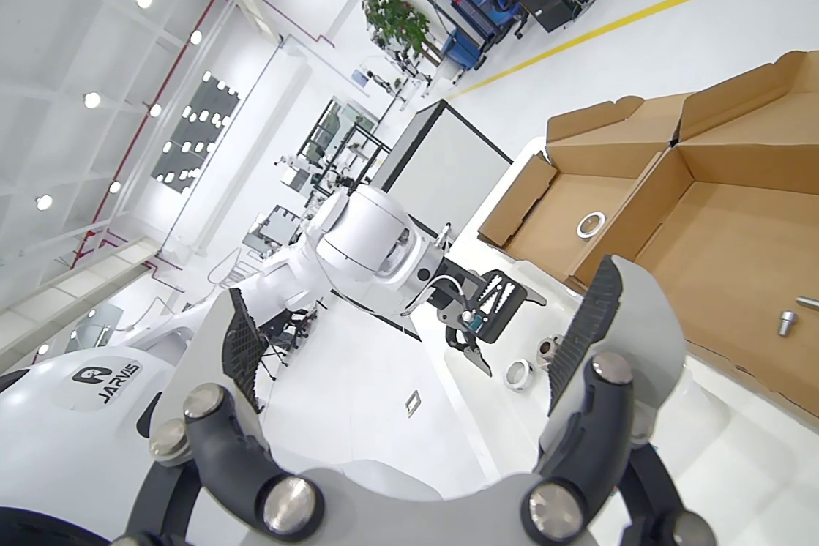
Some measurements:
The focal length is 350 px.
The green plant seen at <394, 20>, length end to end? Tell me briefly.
Measured along its longest side, the green plant seen at <394, 20> is about 0.96 m.
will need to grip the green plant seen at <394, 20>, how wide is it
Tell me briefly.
The green plant seen at <394, 20> is approximately 0.59 m in width.
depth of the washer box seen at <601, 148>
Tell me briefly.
The washer box seen at <601, 148> sits 0.57 m from the camera.
